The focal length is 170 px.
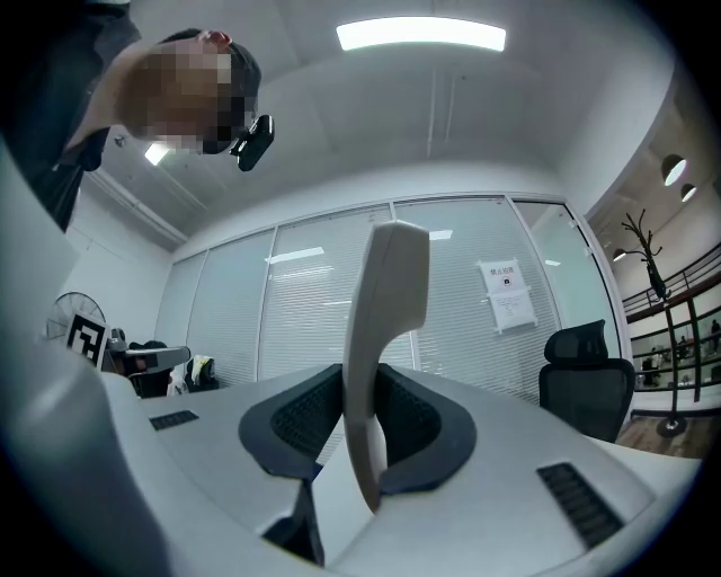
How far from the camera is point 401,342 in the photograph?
0.93 meters

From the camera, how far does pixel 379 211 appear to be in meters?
1.32

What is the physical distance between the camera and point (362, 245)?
1.23 m

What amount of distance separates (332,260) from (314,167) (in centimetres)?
134.8

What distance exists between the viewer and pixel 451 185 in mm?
1288

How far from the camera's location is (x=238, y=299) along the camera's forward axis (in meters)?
1.27

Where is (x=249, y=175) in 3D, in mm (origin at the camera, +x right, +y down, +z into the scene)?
(-1642, -1602, 1983)

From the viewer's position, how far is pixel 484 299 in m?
0.92

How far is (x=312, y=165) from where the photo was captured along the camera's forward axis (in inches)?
69.49

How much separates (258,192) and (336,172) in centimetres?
104.9

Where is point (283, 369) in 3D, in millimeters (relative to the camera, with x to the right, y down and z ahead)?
(-510, 550, 990)

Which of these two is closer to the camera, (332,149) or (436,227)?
(436,227)

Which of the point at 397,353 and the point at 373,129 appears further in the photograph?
the point at 373,129

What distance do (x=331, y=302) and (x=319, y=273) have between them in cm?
24.8

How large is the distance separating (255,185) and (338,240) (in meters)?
1.73

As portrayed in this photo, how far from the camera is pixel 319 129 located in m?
1.57

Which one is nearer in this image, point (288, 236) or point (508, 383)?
point (508, 383)

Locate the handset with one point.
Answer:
(383, 339)
